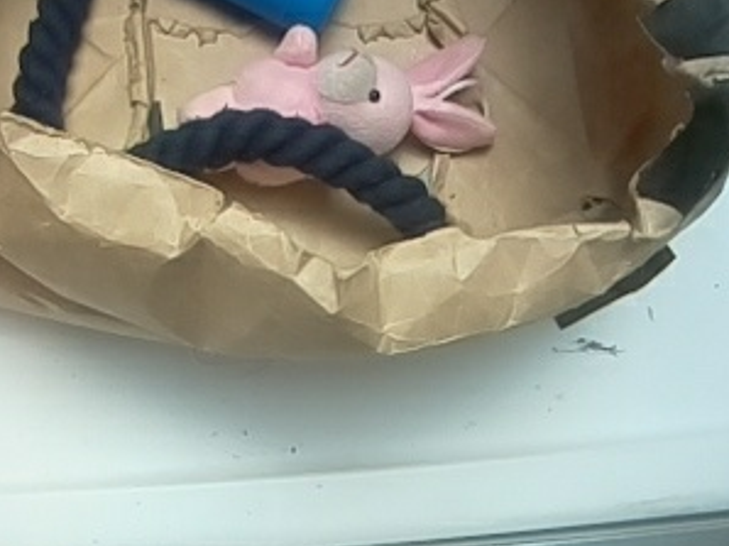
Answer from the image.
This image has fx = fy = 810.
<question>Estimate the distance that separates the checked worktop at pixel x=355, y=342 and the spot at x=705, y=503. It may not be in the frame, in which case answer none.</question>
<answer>none</answer>
